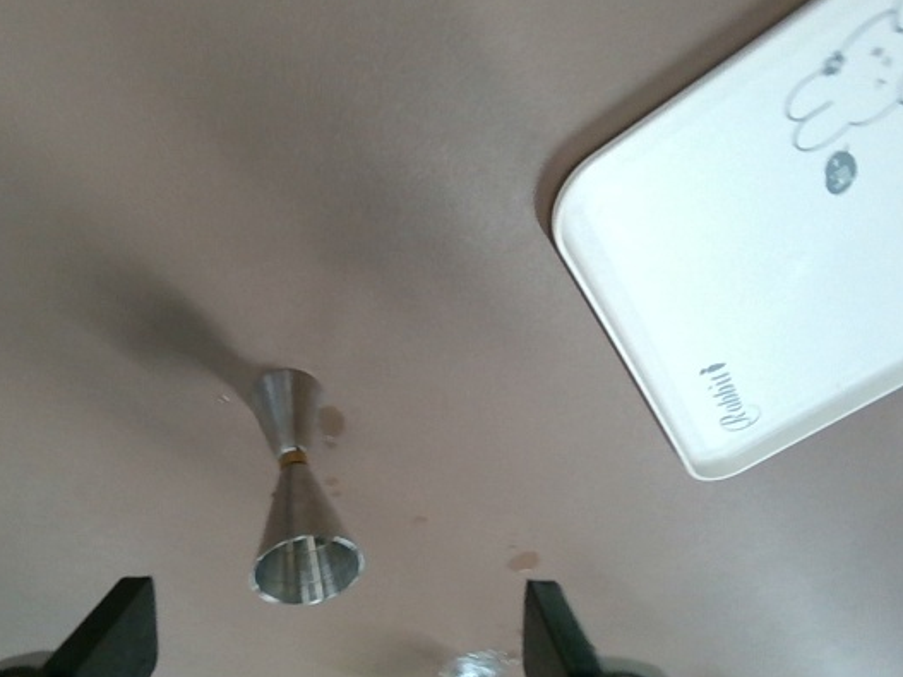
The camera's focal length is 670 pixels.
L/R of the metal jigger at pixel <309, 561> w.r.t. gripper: left
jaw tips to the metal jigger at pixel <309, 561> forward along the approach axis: 13.0 centimetres
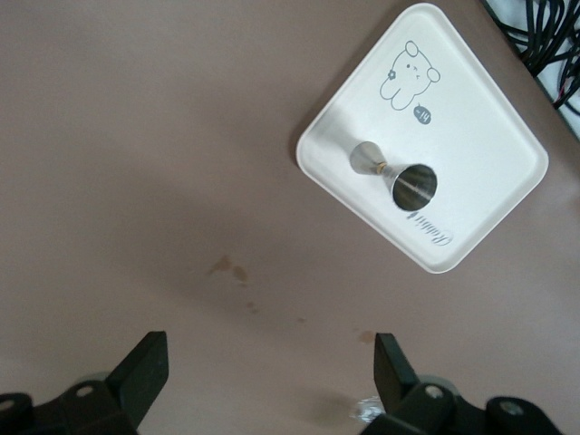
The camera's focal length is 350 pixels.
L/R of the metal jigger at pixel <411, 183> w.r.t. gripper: right
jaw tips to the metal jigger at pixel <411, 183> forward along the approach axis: 16.5 centimetres
